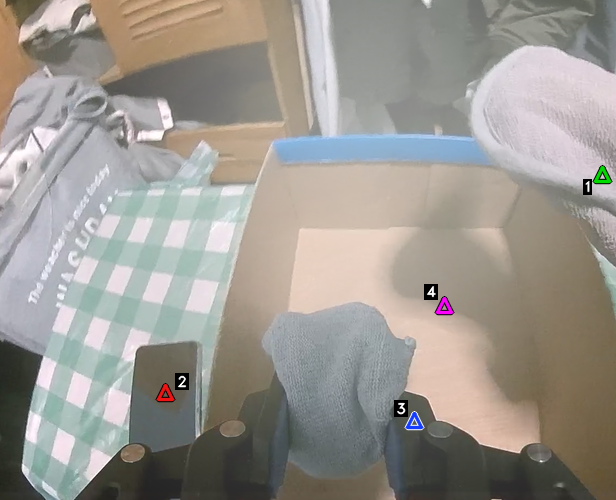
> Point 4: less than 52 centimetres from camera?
Yes
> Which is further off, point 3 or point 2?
Point 2
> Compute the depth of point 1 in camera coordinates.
7.4 centimetres
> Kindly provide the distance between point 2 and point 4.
26.5 centimetres
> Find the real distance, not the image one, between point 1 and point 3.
9.7 centimetres
